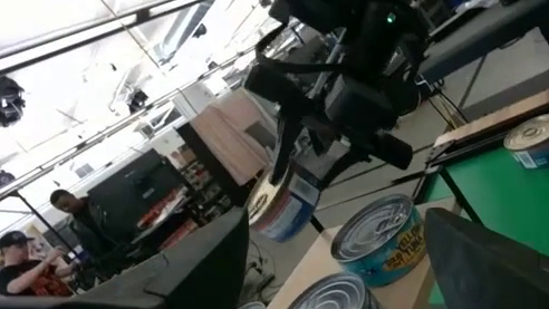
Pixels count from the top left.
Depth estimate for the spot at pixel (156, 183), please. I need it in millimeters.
3159 millimeters
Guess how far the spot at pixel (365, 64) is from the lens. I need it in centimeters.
34.1 centimeters
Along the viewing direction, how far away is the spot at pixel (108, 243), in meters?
2.928 meters
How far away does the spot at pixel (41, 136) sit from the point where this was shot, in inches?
162.5 inches
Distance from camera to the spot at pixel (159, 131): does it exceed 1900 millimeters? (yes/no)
Yes
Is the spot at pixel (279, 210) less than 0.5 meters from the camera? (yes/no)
Yes
